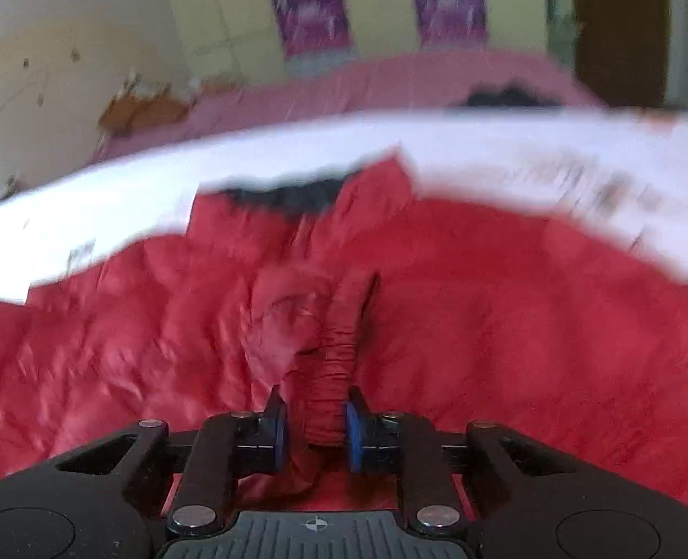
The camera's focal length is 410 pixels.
Query: How much distance separates the camera from the point at (606, 2)?
Result: About 1.87 metres from the camera.
Query: For this photo, is the point at (653, 315) or the point at (131, 91) closer to the camera?
Result: That would be the point at (653, 315).
Query: I'd like the distance from the camera to the point at (653, 303).
Result: Close to 0.19 metres.
Query: Range to the point at (393, 38)?
Result: I'd say 1.95 metres.
